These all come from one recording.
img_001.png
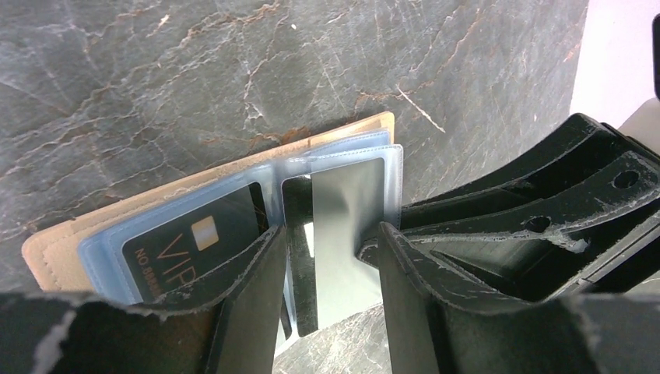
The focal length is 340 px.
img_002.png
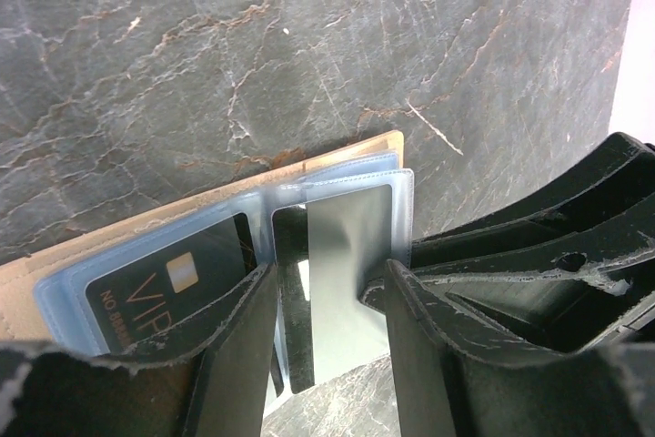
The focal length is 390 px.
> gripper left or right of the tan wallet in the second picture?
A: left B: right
B
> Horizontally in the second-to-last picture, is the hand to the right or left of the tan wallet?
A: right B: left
A
